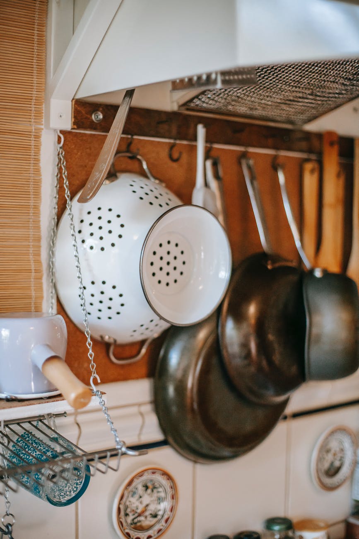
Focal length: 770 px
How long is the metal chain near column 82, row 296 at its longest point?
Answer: Best guess, 415 millimetres.
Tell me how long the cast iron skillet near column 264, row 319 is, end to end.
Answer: I make the cast iron skillet near column 264, row 319 about 367 millimetres.
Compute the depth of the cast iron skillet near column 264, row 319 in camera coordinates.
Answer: Approximately 1155 millimetres.
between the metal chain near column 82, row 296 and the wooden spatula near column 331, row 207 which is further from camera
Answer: The wooden spatula lies farther out.
